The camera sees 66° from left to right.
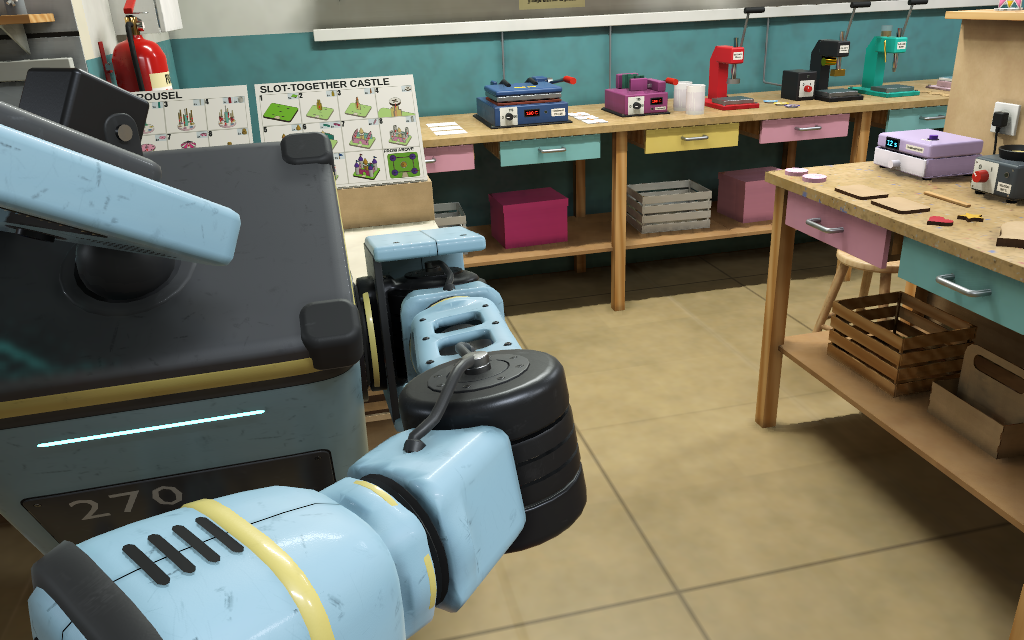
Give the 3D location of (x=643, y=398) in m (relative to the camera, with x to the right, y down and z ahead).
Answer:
(0.475, 0.284, 2.839)

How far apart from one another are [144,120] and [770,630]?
5.639 ft

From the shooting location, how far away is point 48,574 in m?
0.272

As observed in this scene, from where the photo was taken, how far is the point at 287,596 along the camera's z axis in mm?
274

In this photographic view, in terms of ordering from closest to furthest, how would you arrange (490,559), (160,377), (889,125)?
(490,559), (160,377), (889,125)

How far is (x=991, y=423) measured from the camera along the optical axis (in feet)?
6.130

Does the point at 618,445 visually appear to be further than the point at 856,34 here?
No

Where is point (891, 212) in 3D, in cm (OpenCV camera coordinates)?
(90.6, -25.7, 187.4)

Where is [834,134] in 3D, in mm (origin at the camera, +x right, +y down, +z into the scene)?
(1448, -833, 3526)

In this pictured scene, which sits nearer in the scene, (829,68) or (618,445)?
(618,445)

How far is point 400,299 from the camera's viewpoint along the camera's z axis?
28.69 inches

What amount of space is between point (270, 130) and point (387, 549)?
1935mm

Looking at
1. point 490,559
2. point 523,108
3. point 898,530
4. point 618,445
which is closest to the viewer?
point 490,559

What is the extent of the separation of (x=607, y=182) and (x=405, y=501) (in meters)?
3.825

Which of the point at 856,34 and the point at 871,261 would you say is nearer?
the point at 871,261

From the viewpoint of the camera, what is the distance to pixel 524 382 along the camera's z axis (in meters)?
0.414

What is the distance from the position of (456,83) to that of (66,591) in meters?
3.639

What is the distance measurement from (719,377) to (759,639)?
4.313ft

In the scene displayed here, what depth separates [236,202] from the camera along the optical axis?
2.225ft

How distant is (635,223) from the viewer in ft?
12.397

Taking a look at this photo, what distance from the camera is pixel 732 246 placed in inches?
171.53

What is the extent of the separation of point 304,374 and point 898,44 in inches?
150.87

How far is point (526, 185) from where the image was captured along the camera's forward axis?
3.955 metres
